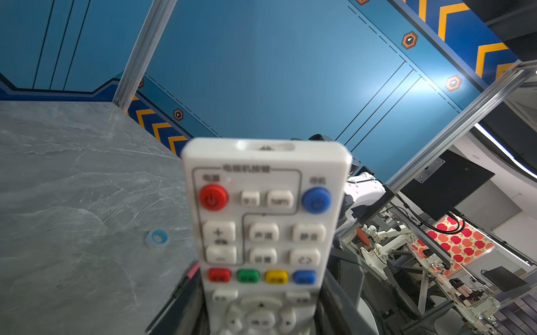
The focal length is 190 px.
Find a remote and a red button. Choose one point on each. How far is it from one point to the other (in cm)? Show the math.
Remote: pixel (265, 189), depth ≈ 5.6 cm
Red button: pixel (213, 194), depth ≈ 5.6 cm
Gap across the image ≈ 1.6 cm
Depth gap = 5.6 − 5.6 = 0.0 cm
Distance = √(gap across the image² + depth gap²) = √(1.6² + 0.0²) = 1.6 cm
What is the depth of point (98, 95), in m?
0.688
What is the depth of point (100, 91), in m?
0.692
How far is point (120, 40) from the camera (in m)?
0.634
